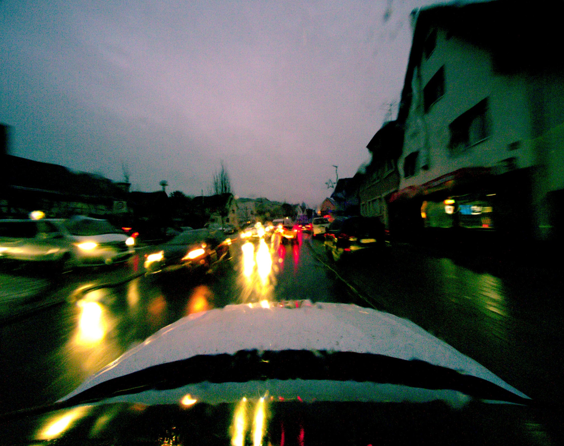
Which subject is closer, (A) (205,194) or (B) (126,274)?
(B) (126,274)

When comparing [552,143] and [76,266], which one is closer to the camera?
[552,143]

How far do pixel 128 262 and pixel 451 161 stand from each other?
44.1 feet

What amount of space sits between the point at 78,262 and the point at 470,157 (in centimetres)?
1424

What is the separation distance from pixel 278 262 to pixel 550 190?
8.23 m

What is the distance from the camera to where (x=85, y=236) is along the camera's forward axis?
7.44m

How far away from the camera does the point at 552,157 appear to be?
5623 mm

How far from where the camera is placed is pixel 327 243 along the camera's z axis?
34.9 ft

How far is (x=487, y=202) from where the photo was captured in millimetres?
7178

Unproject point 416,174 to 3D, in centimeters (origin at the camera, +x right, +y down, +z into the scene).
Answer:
(719, -255, 1159)

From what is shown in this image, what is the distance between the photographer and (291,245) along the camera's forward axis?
17583 millimetres

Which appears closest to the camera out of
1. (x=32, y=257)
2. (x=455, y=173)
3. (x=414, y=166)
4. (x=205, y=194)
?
(x=455, y=173)

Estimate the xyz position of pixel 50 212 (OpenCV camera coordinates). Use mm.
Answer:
(-21873, -860, 19634)

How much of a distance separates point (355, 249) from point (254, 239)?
13553 mm

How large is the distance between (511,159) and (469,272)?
142 inches

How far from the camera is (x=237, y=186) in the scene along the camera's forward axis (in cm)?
2286

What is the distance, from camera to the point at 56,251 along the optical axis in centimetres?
742

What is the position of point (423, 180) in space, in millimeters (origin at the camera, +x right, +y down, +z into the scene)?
(7118, -2111, 10898)

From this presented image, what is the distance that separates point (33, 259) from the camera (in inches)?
306

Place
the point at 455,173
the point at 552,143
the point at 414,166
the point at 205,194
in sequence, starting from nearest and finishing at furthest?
the point at 552,143 < the point at 455,173 < the point at 414,166 < the point at 205,194

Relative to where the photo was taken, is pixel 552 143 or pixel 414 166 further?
pixel 414 166

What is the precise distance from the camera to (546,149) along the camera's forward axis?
5645mm

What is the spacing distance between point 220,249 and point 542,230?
9.48 meters
